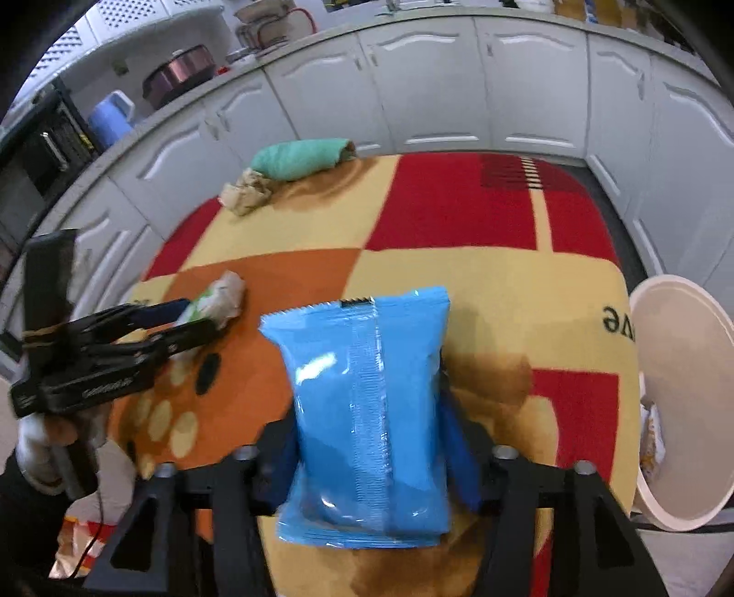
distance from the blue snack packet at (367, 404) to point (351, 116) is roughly 1344 millimeters
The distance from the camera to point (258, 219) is 283 millimeters.
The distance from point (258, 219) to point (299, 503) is 285 millimeters.
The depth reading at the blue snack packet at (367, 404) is 93 millimeters.
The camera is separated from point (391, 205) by 222 millimeters.
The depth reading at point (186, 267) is 293 millimeters.
